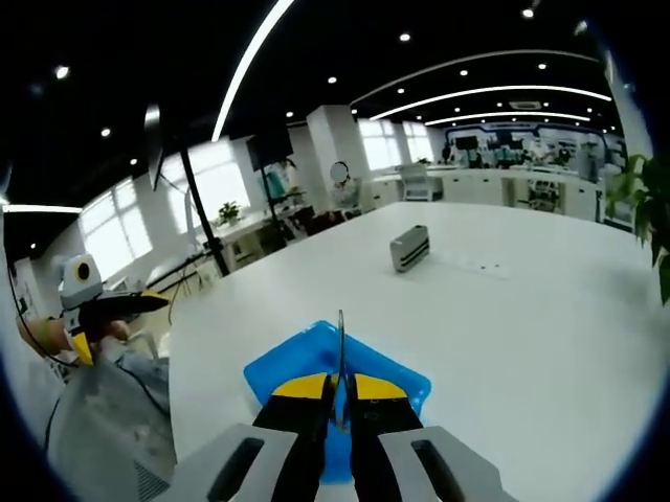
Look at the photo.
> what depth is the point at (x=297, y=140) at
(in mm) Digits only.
4212
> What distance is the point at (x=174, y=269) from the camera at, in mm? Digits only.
634
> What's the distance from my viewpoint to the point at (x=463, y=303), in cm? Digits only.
30.5
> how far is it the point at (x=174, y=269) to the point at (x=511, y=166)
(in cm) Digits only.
521.1
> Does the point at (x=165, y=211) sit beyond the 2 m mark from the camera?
yes
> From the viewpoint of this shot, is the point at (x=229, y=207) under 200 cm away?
no
